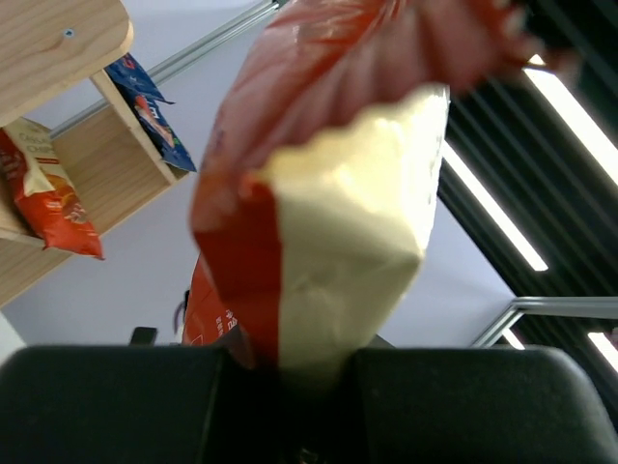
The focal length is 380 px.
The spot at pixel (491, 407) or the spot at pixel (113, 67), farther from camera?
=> the spot at pixel (113, 67)
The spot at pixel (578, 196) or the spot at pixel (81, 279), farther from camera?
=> the spot at pixel (578, 196)
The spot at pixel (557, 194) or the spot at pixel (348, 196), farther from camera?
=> the spot at pixel (557, 194)
